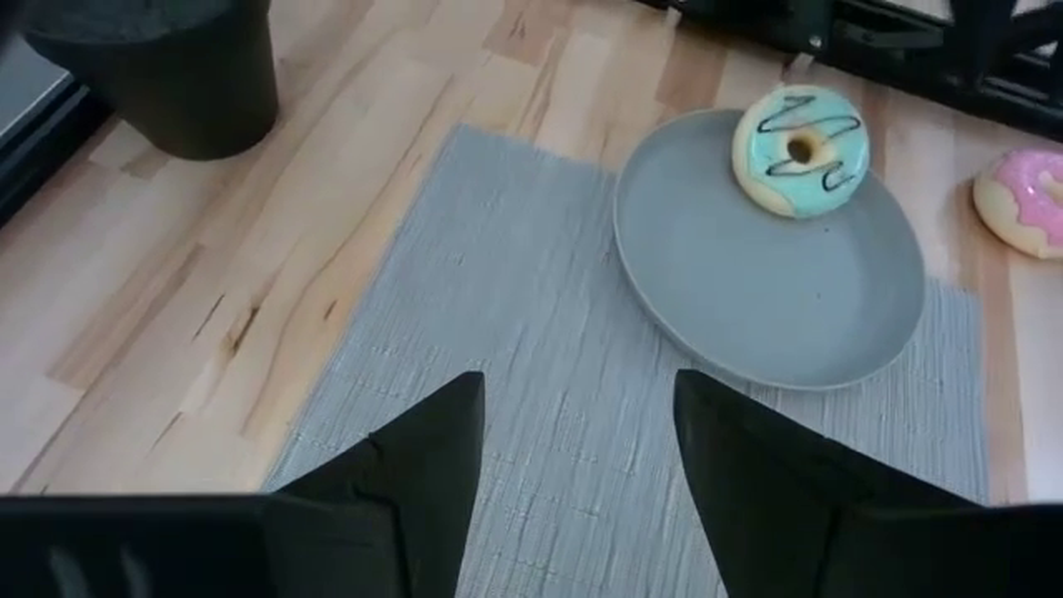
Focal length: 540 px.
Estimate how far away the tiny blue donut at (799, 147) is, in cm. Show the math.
Physical size: about 8.1 cm
Opposite edges: (733, 151), (869, 151)
Apparent size = 869 - 733 = 136 px
Depth = focal length * physical size / apparent size = 540 * 8.1 / 136 = 32.2 cm
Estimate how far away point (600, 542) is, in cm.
25.8
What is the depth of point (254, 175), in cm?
32.5
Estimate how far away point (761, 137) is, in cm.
33.4
